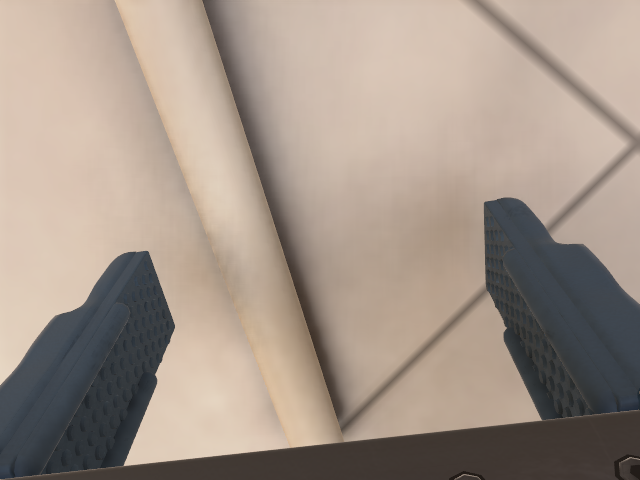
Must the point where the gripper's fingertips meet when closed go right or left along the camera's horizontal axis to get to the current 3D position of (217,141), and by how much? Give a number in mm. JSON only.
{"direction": "left", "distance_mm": 29}

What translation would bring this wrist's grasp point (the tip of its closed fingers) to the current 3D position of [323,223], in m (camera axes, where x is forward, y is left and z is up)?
(0.030, -0.001, 0.014)

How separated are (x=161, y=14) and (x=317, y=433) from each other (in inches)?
6.06

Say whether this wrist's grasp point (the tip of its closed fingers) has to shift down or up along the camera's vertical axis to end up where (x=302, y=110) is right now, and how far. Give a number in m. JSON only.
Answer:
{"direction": "up", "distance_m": 0.049}

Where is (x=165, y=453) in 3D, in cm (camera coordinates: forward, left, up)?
(23.8, 7.0, -9.7)

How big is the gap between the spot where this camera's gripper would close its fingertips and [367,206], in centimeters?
3.7

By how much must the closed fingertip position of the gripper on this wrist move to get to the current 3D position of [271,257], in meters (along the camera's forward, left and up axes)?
(0.016, 0.016, 0.002)

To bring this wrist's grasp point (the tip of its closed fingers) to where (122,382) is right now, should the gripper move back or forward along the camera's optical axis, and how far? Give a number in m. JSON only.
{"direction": "back", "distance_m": 0.030}

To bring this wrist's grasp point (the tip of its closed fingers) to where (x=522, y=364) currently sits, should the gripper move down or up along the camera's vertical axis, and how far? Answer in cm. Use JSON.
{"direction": "down", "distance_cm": 2.0}

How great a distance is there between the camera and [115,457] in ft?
0.372

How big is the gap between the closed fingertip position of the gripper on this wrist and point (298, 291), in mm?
45

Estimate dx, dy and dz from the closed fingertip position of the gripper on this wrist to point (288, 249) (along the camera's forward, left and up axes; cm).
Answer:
(3.5, 1.1, 0.5)

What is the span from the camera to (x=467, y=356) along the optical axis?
210mm

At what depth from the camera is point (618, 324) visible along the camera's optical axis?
0.089 metres

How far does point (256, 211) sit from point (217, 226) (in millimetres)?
13

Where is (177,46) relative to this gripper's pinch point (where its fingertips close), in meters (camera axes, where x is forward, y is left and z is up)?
(-0.016, 0.037, 0.059)

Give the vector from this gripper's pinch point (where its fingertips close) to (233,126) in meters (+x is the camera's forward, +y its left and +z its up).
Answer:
(-0.002, 0.025, 0.041)

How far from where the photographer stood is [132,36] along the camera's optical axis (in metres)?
0.139

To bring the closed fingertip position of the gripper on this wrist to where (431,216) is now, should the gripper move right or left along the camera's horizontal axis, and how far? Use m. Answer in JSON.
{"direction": "right", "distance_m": 0.039}
